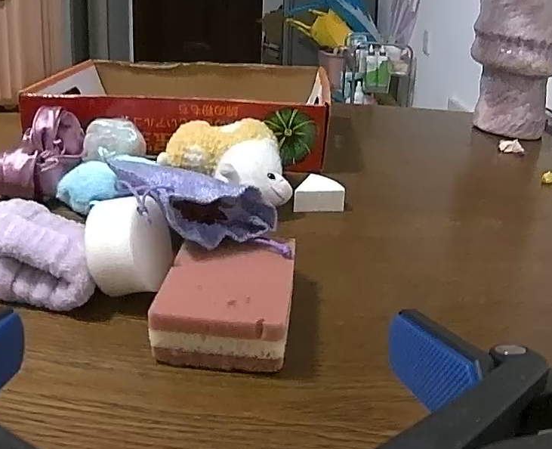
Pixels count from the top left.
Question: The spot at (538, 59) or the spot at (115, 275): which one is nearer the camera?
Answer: The spot at (115, 275) is closer to the camera.

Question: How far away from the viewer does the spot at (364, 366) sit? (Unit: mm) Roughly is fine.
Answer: Close to 298 millimeters.

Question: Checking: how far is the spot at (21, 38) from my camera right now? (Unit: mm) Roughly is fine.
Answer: It's about 694 millimeters away.

